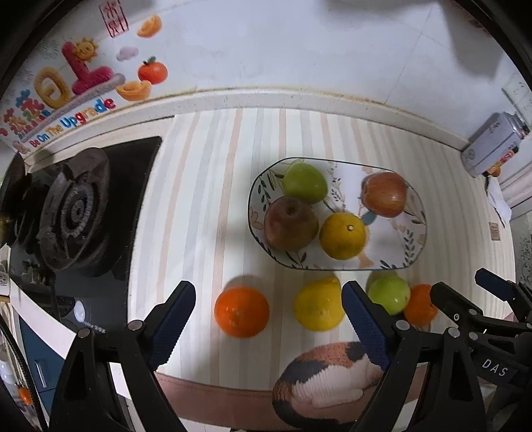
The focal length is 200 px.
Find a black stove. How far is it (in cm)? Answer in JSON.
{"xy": [98, 203], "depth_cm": 26.9}
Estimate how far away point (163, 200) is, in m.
0.292
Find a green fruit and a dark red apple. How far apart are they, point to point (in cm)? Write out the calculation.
Green fruit: at (303, 182), depth ≈ 24.0 cm
Dark red apple: at (383, 189), depth ≈ 23.5 cm
Offset across the image ≈ 10.8 cm
Depth offset = 24.0 − 23.5 = 0.5 cm
Distance = √(offset across the image² + depth offset²) = √(10.8² + 0.5²) = 10.8 cm
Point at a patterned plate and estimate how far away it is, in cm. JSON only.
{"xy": [396, 242], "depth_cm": 26.6}
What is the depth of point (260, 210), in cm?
26.9
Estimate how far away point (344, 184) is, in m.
0.291
